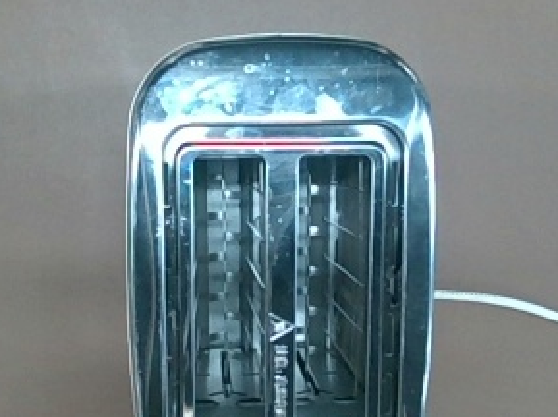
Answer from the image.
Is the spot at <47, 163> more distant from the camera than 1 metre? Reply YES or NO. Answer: NO
